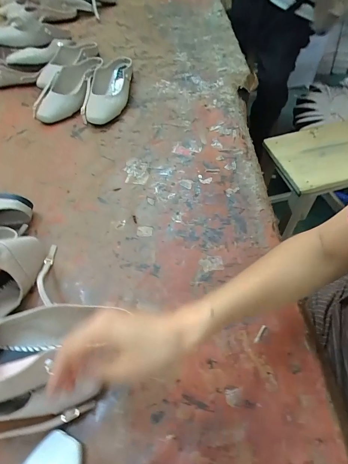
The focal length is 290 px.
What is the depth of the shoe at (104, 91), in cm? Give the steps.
Opposite edges: (121, 57), (98, 125)
Real size across the view ≈ 18.6 cm
Size in the image = √((121 - 98)² + (125 - 57)²) = 72 px
Depth = focal length · real size / size in the image = 290 · 18.6 / 72 = 74.9 cm
